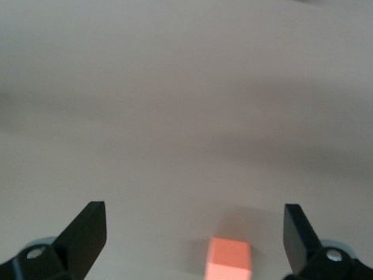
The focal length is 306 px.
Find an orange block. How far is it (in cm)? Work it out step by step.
Location: (229, 265)
Edges: (206, 261), (251, 261)
Span in pixels = 251 − 206 = 45 px
Actual span ≈ 6.9 cm
Depth = focal length × actual span ÷ span in pixels = 306 × 6.9 ÷ 45 = 46.9 cm
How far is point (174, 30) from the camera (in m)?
0.415
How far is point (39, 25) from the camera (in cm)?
42.0
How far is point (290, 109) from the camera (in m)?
0.437
